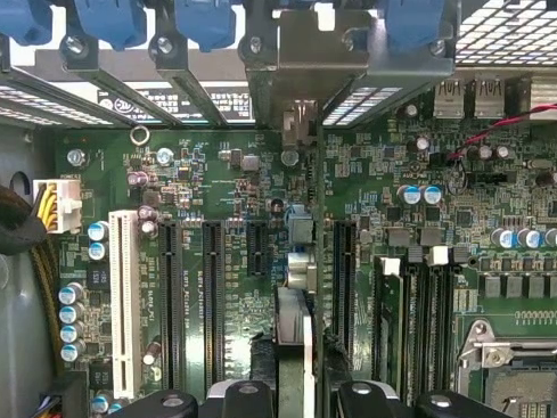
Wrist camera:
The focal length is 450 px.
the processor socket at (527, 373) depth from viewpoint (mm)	218
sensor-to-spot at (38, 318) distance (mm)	204
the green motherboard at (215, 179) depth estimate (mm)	210
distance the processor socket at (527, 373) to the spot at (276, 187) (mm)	152
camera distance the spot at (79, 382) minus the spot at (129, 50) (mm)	97
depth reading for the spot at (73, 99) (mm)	141
